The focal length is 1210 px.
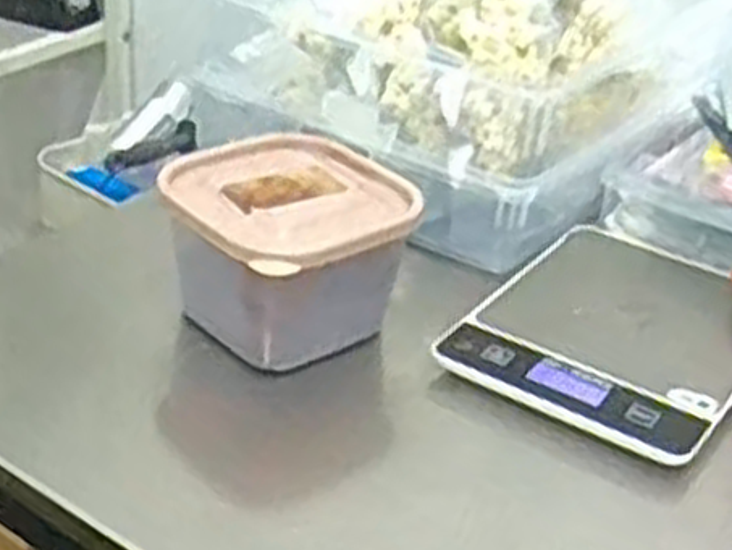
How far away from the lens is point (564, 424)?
63.3 centimetres

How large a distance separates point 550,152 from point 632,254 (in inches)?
3.39

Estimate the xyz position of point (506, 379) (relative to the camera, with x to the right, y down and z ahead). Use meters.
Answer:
(0.074, 0.055, 0.645)

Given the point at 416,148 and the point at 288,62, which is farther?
the point at 288,62

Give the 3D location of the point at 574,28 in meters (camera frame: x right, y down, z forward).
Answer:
(0.121, -0.143, 0.722)

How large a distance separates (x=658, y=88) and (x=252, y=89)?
0.949 ft

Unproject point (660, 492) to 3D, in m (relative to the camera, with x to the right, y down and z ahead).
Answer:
(0.146, 0.109, 0.611)

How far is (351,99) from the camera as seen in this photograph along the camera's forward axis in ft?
2.546

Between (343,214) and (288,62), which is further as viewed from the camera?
(288,62)

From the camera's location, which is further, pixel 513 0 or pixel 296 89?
pixel 296 89

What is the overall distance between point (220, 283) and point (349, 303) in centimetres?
7.2

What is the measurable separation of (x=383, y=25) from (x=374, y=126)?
64 millimetres

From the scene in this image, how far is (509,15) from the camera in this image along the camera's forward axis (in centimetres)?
75.6

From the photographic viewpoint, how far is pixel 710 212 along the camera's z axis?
2.506 ft

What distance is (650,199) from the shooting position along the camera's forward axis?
0.798 meters

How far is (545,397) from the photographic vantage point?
2.084 ft

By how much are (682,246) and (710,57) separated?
0.201m

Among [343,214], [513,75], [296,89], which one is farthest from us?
[296,89]

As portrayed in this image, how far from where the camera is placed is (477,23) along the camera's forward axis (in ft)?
2.443

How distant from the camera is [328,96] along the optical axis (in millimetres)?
783

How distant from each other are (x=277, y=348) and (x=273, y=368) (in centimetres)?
1.2

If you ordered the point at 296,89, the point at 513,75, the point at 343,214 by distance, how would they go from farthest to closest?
the point at 296,89
the point at 513,75
the point at 343,214

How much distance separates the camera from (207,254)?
25.22 inches
